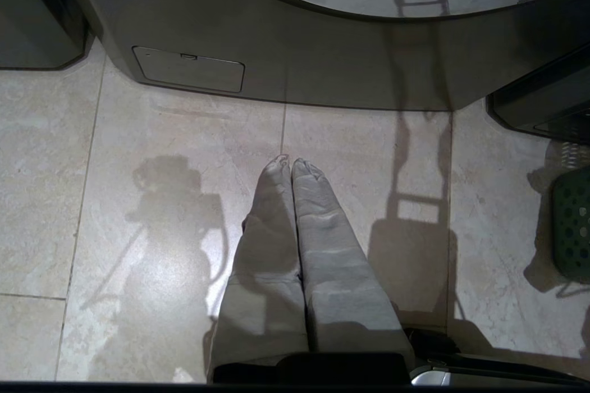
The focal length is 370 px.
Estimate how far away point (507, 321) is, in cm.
67.7
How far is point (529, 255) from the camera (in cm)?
69.5
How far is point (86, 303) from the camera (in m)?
0.613
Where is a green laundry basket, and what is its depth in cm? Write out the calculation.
Location: (584, 188)
Edges: (583, 168), (583, 282)
Apparent span = 282 - 168 = 114 px
True span ≈ 20.1 cm
Depth = focal length * true span / apparent span = 370 * 20.1 / 114 = 65.2 cm
